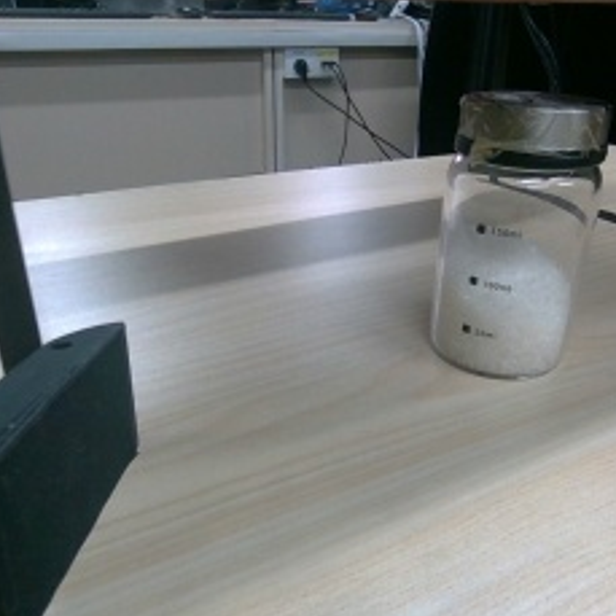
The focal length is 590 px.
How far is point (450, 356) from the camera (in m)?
0.309
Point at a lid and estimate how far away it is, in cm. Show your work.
Position in the image: (525, 127)
Edge pixels: (461, 122), (606, 137)
Apparent span = sqrt((606 - 461)^2 + (137 - 122)^2) = 146 px
Physical span: about 6.3 cm
Depth = focal length * physical span / apparent span = 590 * 6.3 / 146 = 25.5 cm
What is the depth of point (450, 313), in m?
0.298
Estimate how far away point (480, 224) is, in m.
0.271
